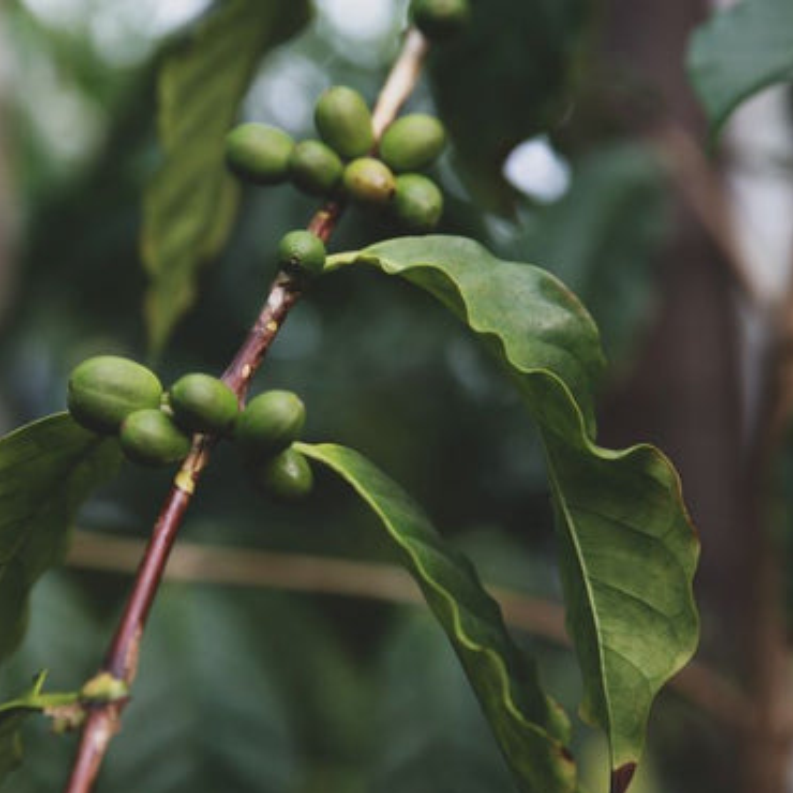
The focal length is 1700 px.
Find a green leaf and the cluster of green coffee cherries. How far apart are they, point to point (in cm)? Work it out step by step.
Green leaf: pixel (586, 485), depth ≈ 27.1 cm
Cluster of green coffee cherries: pixel (187, 416), depth ≈ 27.5 cm
Offset in the image plane ≈ 6.4 cm
Depth offset = 27.5 - 27.1 = 0.4 cm
Total distance = √(offset in the image plane² + depth offset²) = √(6.4² + 0.4²) = 6.4 cm
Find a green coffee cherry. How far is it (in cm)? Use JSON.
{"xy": [110, 391], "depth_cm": 27.6}
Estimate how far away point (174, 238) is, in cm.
40.0
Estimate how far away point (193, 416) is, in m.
0.274
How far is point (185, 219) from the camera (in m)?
0.401
